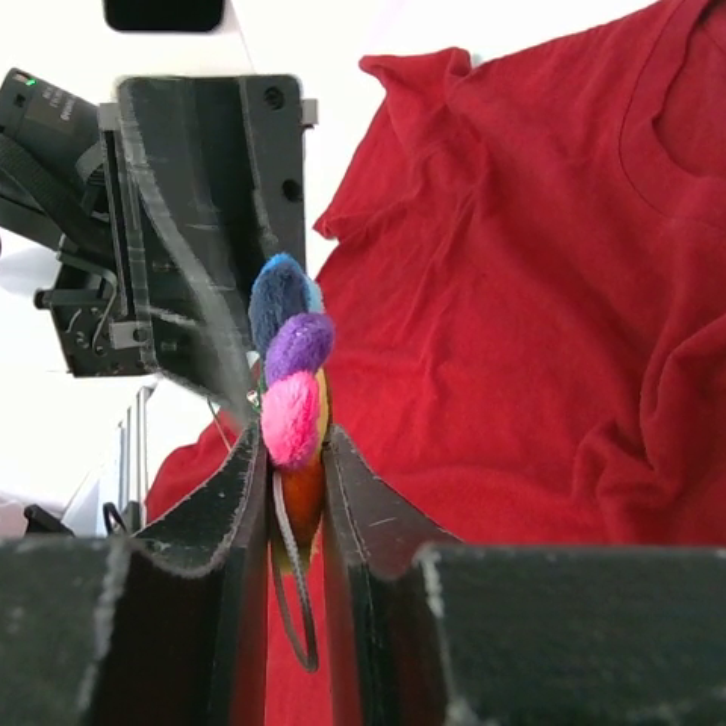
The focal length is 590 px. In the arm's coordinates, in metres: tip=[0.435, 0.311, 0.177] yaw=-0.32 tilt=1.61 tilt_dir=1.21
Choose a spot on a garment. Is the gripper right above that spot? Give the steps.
Garment: at (549, 279)
Spot straight below the gripper: (613, 582)
Error right in the image: about 0.026 m (measured in the arm's xy plane; from this camera angle, the point appears left of the landing spot)
Error up in the image: about 0.144 m
Image right, in the arm's axes = (cos(yaw), sin(yaw)) = (cos(-0.32), sin(-0.32)) = (0.949, -0.315)
Image up, in the arm's axes = (-sin(yaw), cos(yaw)) = (0.315, 0.949)
Move = error right * image right + error up * image up = 0.026 * (0.949, -0.315) + 0.144 * (0.315, 0.949) = (0.070, 0.128) m
Target = tip + move = (0.435, 0.311) + (0.070, 0.128) = (0.505, 0.439) m
Distance to move = sqrt(0.070^2 + 0.128^2) = 0.146 m
Lined up (within 0.02 m)? 0.146 >= 0.02, so no
